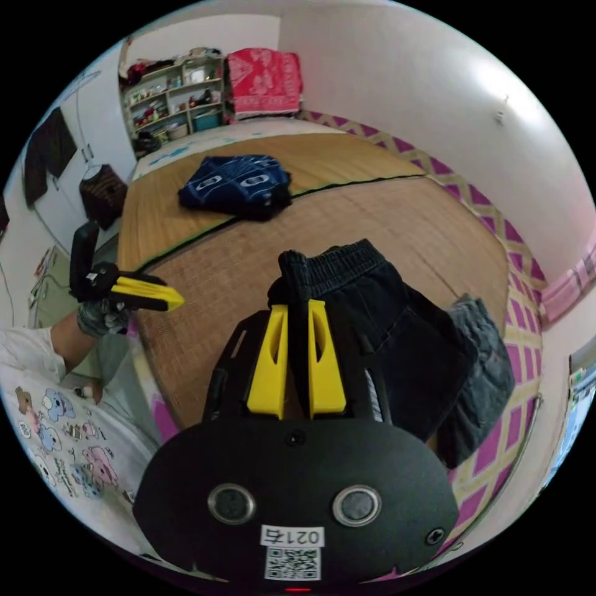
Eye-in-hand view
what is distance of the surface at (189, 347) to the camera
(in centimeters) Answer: 29.2 cm
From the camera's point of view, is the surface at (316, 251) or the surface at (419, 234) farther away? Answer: the surface at (419, 234)
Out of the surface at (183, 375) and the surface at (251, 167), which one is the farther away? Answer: the surface at (251, 167)
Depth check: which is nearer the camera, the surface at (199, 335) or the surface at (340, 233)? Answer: the surface at (199, 335)
